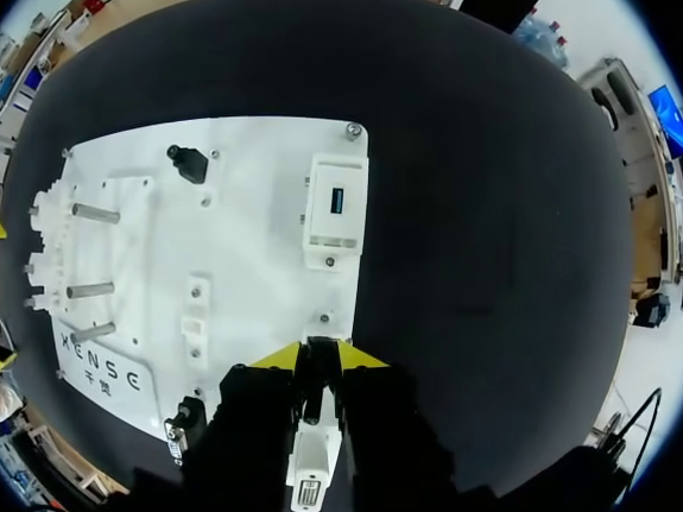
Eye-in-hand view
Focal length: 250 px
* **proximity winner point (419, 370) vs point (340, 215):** point (340, 215)
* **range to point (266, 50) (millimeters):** 140
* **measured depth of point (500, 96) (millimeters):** 151
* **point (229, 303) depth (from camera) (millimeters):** 130
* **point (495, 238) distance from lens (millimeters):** 147
